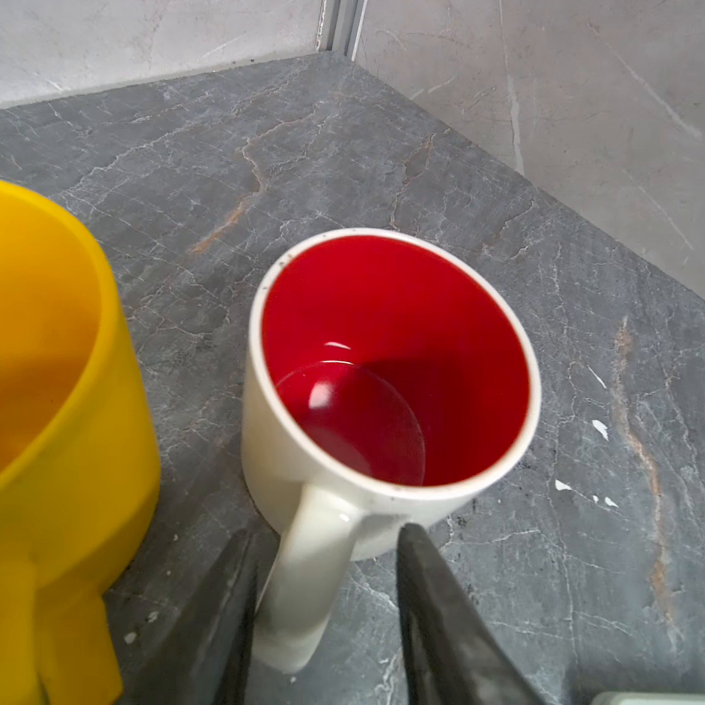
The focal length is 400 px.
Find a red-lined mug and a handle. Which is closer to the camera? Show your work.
Red-lined mug: at (395, 381), depth ≈ 17.8 cm
Handle: at (307, 574), depth ≈ 8.9 cm
Comparison: 8.9 < 17.8
Closer to the camera: handle
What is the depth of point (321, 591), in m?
0.089
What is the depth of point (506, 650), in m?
0.147
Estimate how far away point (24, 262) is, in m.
0.098
